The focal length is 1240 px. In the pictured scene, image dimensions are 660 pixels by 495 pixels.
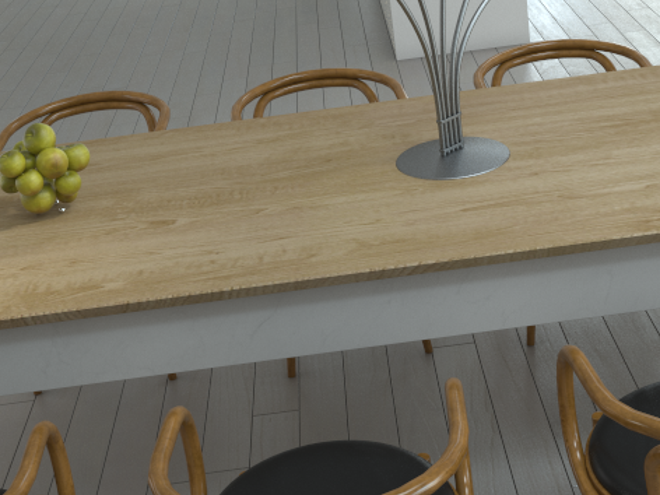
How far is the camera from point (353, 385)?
3554 millimetres

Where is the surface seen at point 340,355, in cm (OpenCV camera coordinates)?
(3, 32, 372)

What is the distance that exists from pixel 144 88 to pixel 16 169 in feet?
12.7

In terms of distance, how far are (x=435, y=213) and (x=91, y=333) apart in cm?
74

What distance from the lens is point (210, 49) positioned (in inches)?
279

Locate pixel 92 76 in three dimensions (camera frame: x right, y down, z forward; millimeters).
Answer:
(-1321, -956, 6900)

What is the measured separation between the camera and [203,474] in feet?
7.73

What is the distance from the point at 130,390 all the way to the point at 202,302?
1.37 m

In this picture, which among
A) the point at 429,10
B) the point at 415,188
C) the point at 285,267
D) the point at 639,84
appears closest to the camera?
the point at 285,267

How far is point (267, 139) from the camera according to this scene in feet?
10.3

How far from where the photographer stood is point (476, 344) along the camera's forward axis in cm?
367

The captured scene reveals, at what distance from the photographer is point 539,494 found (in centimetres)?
299

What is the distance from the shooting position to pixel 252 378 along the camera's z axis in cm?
366

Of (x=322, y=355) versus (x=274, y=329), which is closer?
(x=274, y=329)

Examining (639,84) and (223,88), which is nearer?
(639,84)

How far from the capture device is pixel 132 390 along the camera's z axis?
145 inches

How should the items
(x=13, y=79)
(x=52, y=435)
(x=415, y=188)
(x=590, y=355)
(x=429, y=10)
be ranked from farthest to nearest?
1. (x=13, y=79)
2. (x=429, y=10)
3. (x=590, y=355)
4. (x=415, y=188)
5. (x=52, y=435)

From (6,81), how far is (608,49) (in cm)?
423

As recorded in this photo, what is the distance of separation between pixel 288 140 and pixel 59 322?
0.89 m

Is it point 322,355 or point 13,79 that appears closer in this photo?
point 322,355

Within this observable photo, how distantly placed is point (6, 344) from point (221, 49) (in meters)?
4.78

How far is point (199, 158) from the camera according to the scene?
3.08 m

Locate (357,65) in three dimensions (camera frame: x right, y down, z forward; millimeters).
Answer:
(143, -956, 6440)
